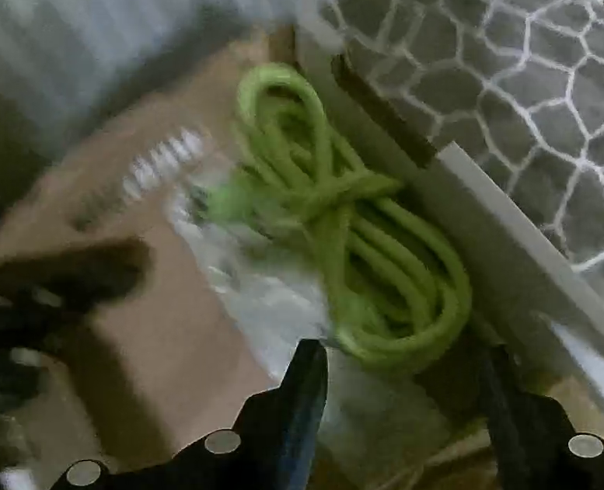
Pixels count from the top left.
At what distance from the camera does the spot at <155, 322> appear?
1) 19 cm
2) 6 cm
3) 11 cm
1
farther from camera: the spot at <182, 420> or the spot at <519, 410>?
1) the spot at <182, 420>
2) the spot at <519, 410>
1
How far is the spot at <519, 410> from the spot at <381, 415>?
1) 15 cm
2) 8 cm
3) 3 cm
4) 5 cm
2
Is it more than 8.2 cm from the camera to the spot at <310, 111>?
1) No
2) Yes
2
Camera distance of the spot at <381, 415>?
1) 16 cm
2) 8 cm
1
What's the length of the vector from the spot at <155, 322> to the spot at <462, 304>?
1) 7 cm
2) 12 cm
2
